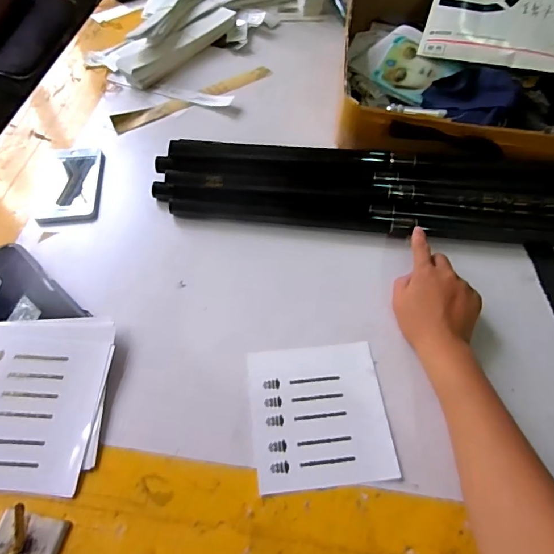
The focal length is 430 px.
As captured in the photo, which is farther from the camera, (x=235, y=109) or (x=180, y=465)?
(x=235, y=109)

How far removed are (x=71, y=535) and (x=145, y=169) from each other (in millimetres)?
425

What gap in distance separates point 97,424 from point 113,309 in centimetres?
12.0

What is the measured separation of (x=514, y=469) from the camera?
0.328m

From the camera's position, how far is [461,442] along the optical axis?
37.0cm

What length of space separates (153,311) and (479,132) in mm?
438

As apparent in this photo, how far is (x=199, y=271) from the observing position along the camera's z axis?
1.659 feet

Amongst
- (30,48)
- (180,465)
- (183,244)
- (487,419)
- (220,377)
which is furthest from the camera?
(30,48)

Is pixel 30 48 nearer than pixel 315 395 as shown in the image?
No

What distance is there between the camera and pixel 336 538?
14.55 inches

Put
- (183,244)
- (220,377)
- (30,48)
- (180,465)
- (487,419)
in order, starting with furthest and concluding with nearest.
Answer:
(30,48) > (183,244) > (220,377) > (180,465) > (487,419)

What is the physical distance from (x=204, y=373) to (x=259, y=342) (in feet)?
0.211

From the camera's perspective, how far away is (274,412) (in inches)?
16.58

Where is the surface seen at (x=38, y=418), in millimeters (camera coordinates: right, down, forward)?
(-220, 130, 409)

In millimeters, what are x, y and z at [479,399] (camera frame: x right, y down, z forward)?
(177, 106, 373)

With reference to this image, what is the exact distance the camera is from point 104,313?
0.467 m

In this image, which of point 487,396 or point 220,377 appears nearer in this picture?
point 487,396

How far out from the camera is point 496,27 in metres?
0.636

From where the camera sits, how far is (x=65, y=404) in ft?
1.359

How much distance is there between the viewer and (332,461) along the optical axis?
0.400 meters

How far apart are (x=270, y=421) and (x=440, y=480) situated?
0.163m

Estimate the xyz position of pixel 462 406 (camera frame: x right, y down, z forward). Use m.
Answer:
(0.163, 0.113, 0.377)

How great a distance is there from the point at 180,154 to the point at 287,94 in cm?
23.0
